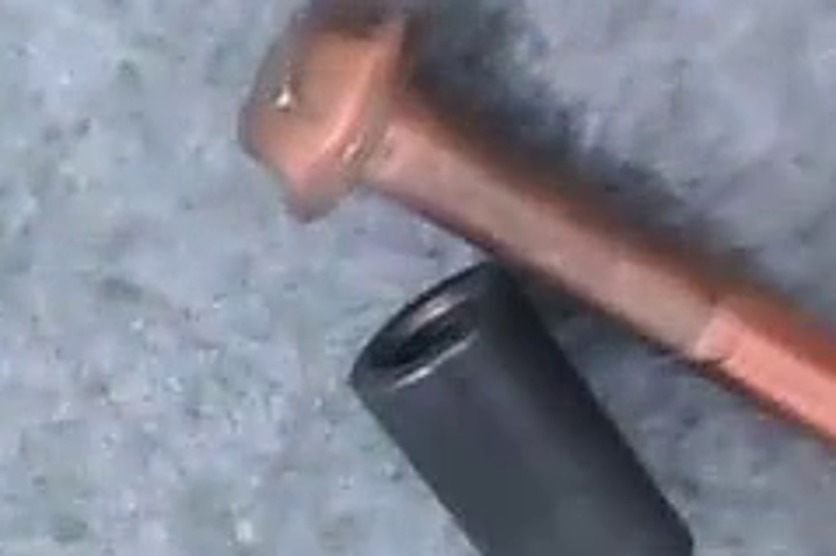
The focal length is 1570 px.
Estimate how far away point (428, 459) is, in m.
0.145
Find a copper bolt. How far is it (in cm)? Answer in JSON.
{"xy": [582, 264], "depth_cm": 14.2}
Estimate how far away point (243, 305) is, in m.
0.154
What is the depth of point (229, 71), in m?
0.146
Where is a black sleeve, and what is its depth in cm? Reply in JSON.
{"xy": [519, 456], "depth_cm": 14.3}
